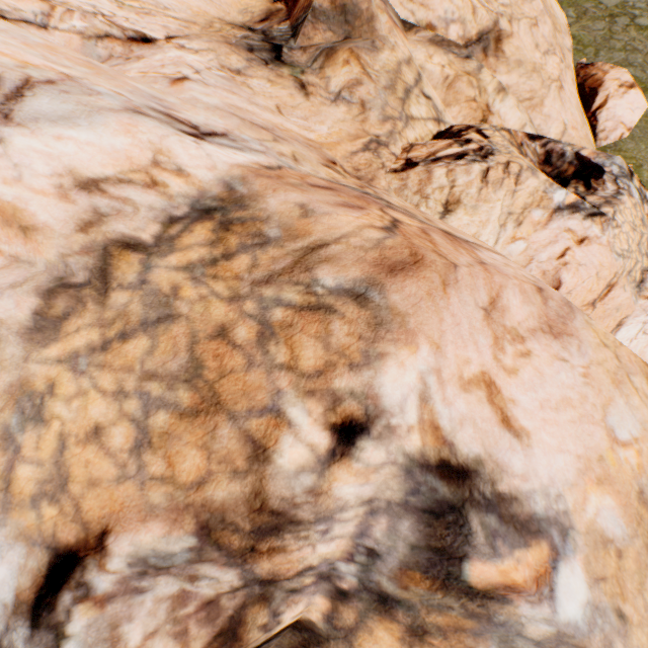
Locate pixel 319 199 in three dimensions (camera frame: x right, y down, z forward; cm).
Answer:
(-5, -123, 322)

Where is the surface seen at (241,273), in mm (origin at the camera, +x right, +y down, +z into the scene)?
(-678, -412, 2662)

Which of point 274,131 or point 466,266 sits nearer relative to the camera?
point 466,266

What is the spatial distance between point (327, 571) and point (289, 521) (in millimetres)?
714

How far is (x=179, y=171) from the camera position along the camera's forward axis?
10.7ft

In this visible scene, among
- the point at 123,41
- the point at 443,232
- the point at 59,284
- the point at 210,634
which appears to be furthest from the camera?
the point at 123,41

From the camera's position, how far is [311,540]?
2.21 m

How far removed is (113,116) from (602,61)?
19.5m

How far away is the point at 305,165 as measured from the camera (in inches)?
195

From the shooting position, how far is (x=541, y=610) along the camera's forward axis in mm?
1967

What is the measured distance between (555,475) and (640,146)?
599 inches

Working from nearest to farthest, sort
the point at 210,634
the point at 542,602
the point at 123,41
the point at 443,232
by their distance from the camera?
the point at 542,602 < the point at 210,634 < the point at 443,232 < the point at 123,41

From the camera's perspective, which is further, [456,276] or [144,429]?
[456,276]

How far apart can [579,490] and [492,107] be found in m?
10.5

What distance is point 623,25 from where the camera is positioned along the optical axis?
14430mm

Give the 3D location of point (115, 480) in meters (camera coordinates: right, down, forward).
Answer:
(-1.36, 1.02, 2.12)

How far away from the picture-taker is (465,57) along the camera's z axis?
9.22m

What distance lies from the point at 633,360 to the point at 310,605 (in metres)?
4.17

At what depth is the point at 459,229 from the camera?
18.9 feet

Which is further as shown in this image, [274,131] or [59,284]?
[274,131]

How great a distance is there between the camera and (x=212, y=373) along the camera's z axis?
2.24m

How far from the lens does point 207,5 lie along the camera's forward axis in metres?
8.74

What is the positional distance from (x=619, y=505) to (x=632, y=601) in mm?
620
